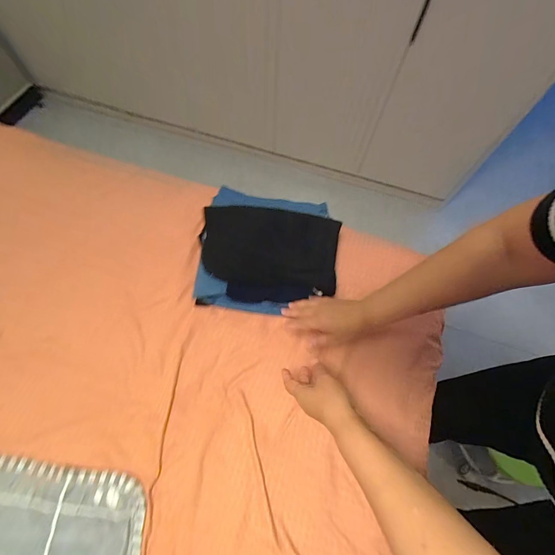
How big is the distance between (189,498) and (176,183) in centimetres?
70.7

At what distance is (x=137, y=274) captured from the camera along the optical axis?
70.8 centimetres

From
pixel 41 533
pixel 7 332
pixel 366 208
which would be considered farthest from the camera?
pixel 366 208

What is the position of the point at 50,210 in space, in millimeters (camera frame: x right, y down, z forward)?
(-618, -183, 803)

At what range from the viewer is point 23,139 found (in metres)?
0.888

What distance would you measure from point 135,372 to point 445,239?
188.3 cm

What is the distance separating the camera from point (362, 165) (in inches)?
51.65

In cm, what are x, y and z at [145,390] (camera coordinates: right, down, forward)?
(-26.8, 22.9, 59.9)

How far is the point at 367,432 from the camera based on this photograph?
0.344 m

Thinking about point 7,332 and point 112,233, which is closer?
point 7,332

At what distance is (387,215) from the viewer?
162.8 cm

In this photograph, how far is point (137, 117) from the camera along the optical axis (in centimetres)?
165.4

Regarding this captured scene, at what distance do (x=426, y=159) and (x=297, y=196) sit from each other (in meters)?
0.766

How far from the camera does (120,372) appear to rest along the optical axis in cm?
61.0

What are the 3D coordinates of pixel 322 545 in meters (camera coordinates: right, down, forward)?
(0.077, 0.454, 0.498)

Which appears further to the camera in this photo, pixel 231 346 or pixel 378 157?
pixel 378 157

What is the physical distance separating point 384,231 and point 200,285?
138.2 cm

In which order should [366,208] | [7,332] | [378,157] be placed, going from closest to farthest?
[7,332] → [378,157] → [366,208]

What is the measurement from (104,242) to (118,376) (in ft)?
1.114

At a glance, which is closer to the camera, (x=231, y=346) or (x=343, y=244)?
(x=231, y=346)

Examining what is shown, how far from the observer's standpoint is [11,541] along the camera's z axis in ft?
1.604

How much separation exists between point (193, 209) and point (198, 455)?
553 millimetres

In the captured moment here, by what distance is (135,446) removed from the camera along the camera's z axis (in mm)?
550
